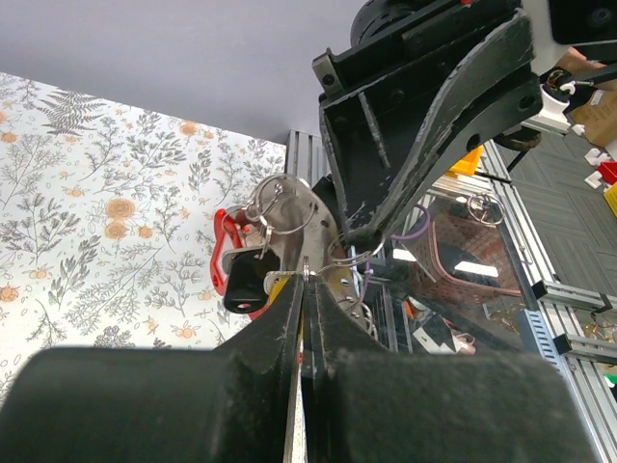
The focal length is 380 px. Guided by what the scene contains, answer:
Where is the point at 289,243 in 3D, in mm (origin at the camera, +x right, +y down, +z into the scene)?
(-9, 3, 162)

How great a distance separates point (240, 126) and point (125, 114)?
0.221 meters

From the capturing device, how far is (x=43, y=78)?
0.699 metres

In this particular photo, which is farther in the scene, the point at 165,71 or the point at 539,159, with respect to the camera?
the point at 539,159

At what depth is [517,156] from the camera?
1.648 meters

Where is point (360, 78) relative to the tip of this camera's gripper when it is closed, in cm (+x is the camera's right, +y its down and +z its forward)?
(2.9, -10.0, 4.3)

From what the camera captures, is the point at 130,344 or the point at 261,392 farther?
the point at 130,344

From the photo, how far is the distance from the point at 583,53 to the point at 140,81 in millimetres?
728

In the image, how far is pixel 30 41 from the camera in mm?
650

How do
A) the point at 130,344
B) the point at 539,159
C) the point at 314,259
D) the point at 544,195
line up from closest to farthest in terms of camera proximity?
the point at 314,259 < the point at 130,344 < the point at 544,195 < the point at 539,159

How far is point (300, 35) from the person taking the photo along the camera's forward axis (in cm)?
65.5

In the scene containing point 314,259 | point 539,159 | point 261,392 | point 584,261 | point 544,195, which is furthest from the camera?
point 539,159

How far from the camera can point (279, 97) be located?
74.5 centimetres

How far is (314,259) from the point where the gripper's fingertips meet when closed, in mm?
13

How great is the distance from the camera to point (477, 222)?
81.4cm

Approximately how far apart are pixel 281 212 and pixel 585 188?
3.501 m

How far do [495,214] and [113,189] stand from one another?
775 millimetres

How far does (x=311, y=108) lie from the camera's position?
0.765m

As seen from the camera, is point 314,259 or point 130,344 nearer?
point 314,259

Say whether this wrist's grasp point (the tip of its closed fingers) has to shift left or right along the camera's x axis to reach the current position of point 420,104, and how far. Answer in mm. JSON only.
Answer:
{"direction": "right", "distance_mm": 56}

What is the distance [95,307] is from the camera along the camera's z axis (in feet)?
1.502

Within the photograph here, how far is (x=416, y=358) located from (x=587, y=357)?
0.818 meters

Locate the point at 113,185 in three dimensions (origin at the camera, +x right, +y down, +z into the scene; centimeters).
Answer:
(-30.5, -7.9, 57.5)

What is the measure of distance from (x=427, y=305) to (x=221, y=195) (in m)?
0.393

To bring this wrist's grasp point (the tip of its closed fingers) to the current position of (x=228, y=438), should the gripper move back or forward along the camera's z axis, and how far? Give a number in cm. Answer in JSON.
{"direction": "back", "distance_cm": 11.2}

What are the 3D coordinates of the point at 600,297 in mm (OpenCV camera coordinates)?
(592, 124, 757)

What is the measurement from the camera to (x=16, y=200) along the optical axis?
510 mm
